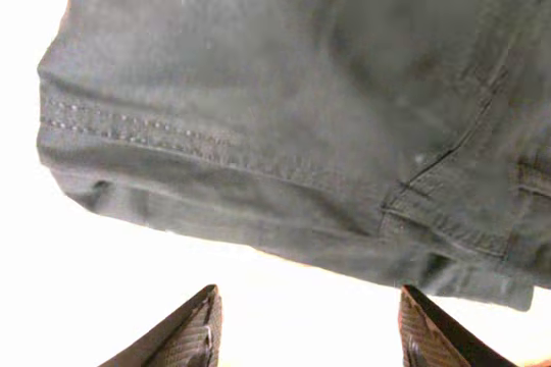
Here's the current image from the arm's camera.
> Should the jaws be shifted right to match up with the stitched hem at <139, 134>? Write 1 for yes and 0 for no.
0
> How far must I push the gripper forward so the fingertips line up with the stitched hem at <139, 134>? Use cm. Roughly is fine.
7 cm
